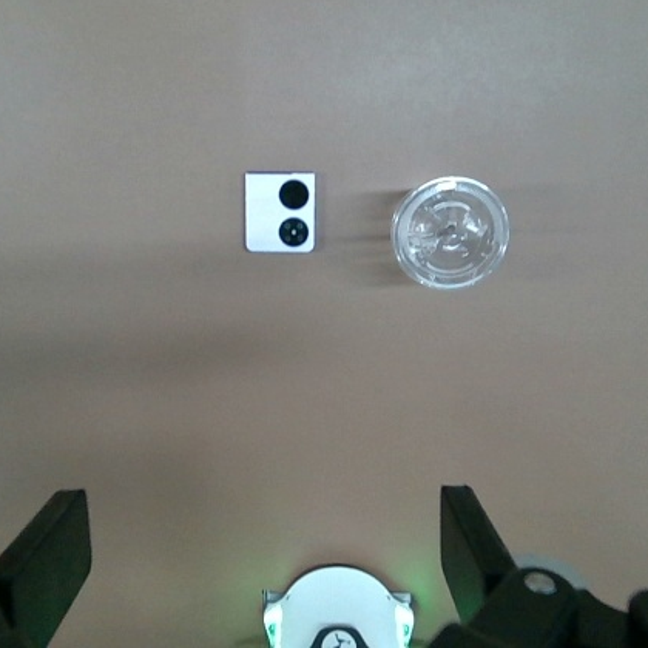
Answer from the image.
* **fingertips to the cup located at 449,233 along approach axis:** 14.3 inches.
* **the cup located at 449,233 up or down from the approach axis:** Up.
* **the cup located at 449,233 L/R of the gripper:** Right.
